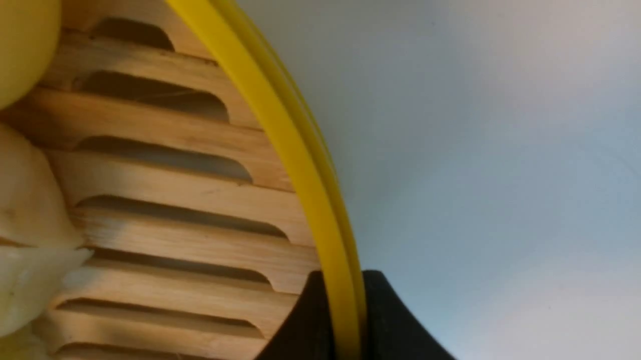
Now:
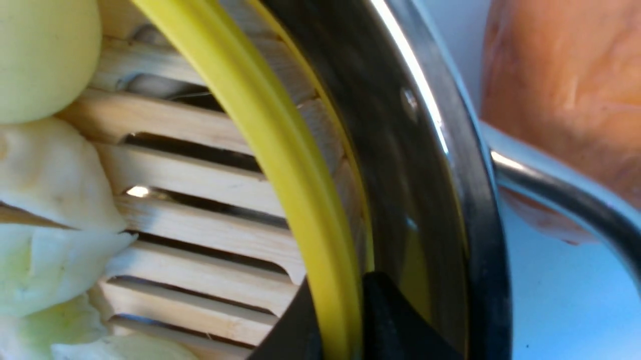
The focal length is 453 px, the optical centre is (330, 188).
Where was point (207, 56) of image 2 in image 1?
moved
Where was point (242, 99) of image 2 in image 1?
moved
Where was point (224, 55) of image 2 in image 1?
moved
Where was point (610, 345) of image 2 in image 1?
out of view
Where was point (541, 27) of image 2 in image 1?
out of view
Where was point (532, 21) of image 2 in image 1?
out of view
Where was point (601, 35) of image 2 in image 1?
out of view
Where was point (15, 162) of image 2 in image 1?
out of view
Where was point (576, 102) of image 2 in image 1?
out of view
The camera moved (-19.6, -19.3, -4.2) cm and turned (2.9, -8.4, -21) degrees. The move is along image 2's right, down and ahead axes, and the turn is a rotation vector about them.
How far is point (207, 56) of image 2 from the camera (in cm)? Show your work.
Same point in image 1: it moved, so can't triangulate
Estimated depth: about 6.5 cm
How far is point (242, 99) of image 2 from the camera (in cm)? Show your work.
Same point in image 1: it moved, so can't triangulate
Estimated depth: about 6.6 cm
